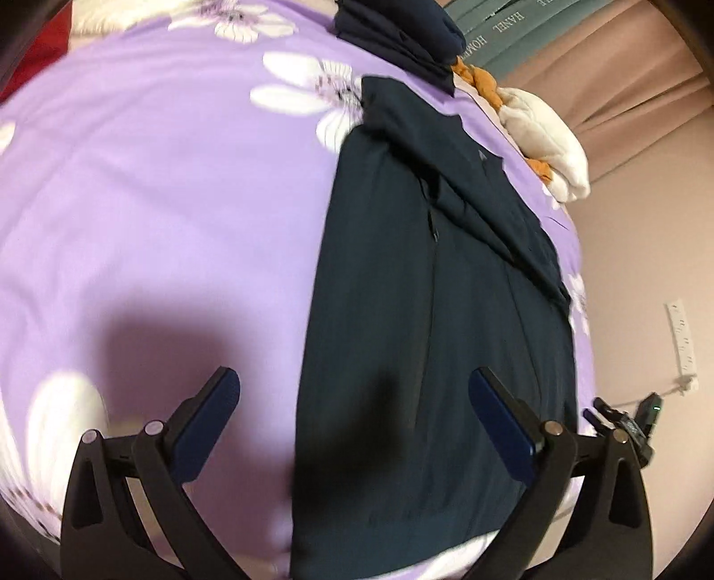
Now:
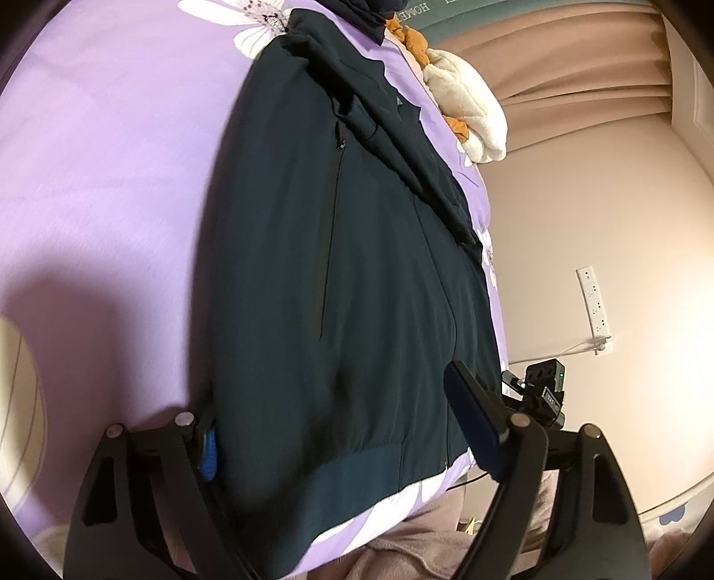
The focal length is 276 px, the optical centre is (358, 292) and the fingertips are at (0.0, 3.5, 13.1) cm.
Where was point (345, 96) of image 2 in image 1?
[431, 177]
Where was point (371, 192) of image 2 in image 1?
[464, 278]
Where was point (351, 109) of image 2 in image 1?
[439, 192]
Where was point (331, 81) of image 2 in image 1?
[416, 163]
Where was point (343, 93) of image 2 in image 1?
[429, 173]
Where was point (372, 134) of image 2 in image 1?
[462, 214]
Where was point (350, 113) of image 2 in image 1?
[439, 196]
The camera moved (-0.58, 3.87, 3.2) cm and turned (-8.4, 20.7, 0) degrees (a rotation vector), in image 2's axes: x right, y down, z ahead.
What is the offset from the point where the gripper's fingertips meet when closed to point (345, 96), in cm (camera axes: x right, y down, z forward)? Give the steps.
In image 1: (431, 177)
Lens distortion: too large to triangulate
Depth ≈ 23.0 cm
Right of the camera ≈ -1.3 cm
Down from the camera ≈ -20.0 cm
From the fingertips = (right, down, depth) − fingertips = (-1.3, -20.0, 23.0) − (0.0, 3.5, 13.1) = (-1.3, -23.5, 9.9) cm
Would closing now pinch that exact spot? no
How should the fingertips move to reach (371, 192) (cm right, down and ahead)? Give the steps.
In image 1: (464, 278)
Lens distortion: too large to triangulate
Depth ≈ 22.7 cm
Right of the camera ≈ 1.1 cm
Down from the camera ≈ -8.7 cm
From the fingertips = (right, down, depth) − fingertips = (1.1, -8.7, 22.7) − (0.0, 3.5, 13.1) = (1.1, -12.2, 9.6) cm
Would closing now pinch that exact spot? no
